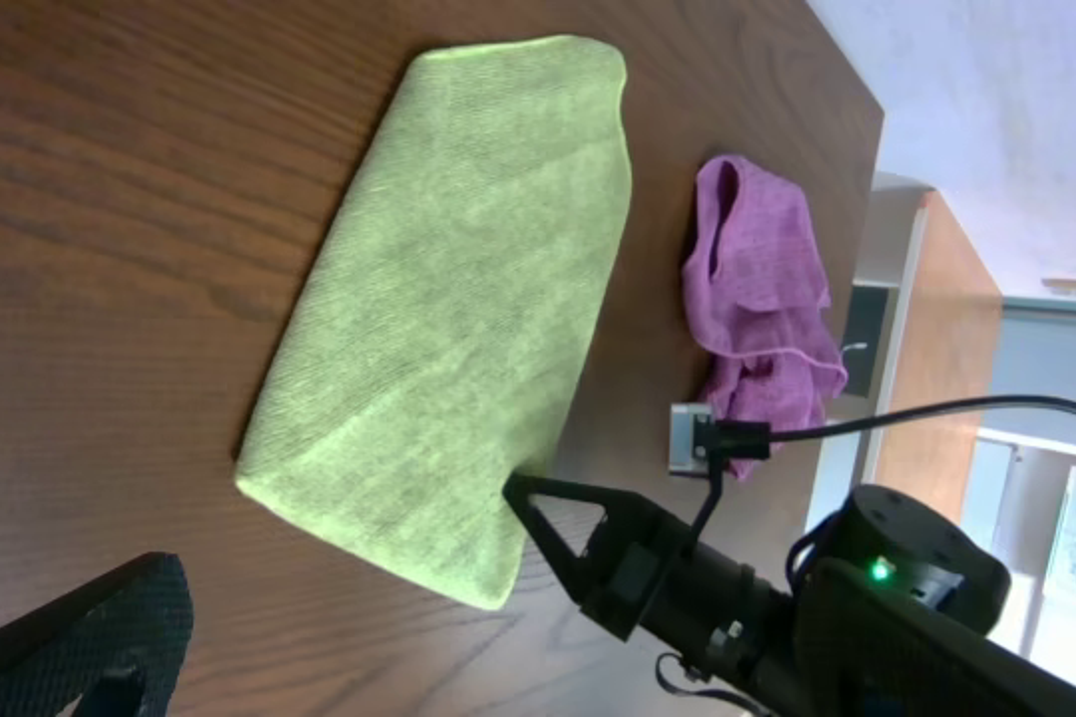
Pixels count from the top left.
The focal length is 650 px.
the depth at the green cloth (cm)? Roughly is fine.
about 32 centimetres
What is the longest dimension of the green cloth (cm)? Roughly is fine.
about 28 centimetres
